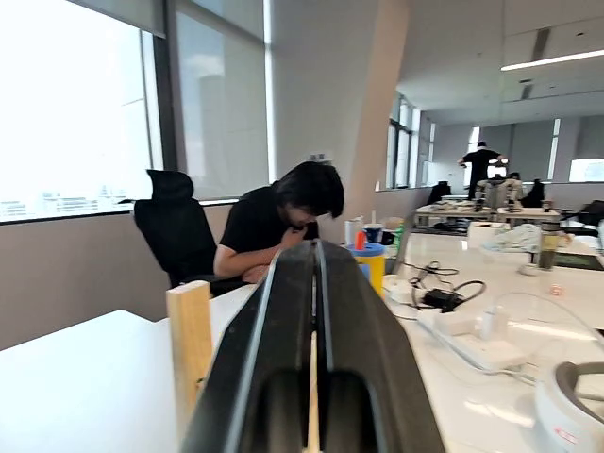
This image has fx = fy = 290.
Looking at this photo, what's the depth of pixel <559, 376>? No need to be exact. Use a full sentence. Pixel <559, 376> has a depth from the camera of 15 inches.
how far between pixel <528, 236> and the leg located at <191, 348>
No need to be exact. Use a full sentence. The Euclidean distance from pixel <528, 236> to the leg located at <191, 348> measures 64 inches.
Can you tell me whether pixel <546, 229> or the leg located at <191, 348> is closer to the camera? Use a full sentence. Comparing pixel <546, 229> and the leg located at <191, 348>, the smaller distance from the camera belongs to the leg located at <191, 348>.
